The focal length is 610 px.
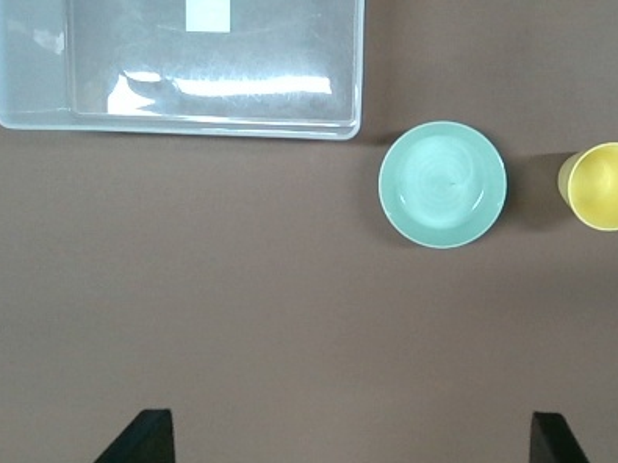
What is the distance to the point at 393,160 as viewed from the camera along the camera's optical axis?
584mm

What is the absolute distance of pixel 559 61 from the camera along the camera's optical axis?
561 mm

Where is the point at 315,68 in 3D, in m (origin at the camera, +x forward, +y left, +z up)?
(0.603, -0.007, 0.162)

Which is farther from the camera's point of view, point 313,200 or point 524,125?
point 313,200

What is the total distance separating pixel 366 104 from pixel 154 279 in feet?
0.951

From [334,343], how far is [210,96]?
28.5 cm

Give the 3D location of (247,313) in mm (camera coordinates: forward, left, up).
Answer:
(657, 63, -87)

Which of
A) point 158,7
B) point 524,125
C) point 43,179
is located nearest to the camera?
point 524,125

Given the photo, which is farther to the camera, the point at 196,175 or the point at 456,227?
the point at 196,175

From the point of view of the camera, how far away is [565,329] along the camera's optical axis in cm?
60.2

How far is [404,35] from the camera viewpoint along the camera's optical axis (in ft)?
1.913

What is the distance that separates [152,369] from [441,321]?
0.317 metres

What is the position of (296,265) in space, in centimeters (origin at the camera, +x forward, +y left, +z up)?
(64.0, 1.1, -3.5)

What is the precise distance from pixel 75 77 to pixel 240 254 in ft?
0.800

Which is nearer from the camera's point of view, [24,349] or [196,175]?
[196,175]

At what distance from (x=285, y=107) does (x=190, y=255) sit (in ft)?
0.607

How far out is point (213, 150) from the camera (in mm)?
634

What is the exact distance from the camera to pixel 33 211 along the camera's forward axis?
2.224 ft

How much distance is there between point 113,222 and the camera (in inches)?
26.18

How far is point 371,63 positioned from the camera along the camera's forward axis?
593mm

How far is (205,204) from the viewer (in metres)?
0.645

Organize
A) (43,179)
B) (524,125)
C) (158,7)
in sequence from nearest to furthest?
(524,125) → (158,7) → (43,179)

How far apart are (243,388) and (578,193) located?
0.407m
